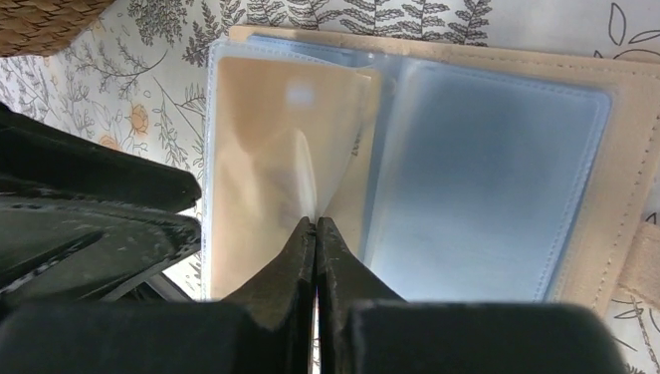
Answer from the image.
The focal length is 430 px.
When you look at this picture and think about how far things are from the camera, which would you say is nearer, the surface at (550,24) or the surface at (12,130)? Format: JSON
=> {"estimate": "surface at (550,24)"}
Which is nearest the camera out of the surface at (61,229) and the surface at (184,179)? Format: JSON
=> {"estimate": "surface at (61,229)"}
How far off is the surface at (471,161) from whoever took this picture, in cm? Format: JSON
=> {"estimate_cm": 14.0}
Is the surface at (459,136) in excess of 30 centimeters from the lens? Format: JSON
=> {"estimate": false}
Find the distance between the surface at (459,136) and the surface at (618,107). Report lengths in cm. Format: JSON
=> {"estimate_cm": 4.3}
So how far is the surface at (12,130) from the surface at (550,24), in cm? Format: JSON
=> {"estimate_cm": 18.4}
